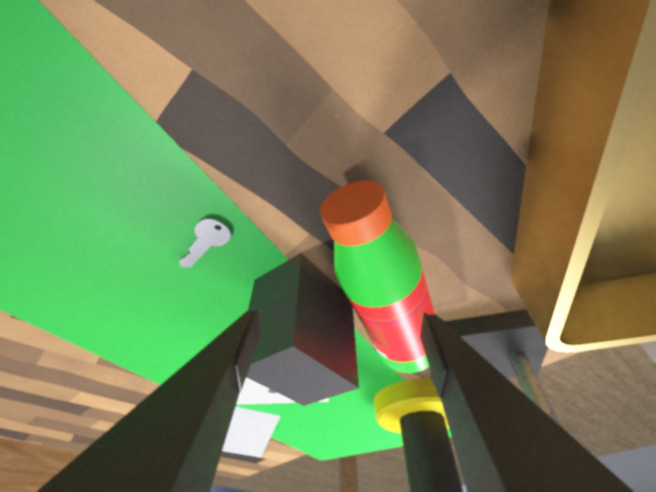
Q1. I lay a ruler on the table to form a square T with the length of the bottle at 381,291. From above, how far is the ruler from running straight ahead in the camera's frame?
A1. about 69°

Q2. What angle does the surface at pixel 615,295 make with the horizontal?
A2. about 90°

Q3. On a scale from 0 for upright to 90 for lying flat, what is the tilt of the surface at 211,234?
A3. about 89°

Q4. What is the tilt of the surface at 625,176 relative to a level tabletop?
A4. about 0°

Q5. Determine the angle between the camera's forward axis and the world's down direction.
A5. about 42°

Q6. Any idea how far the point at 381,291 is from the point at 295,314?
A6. about 4 cm

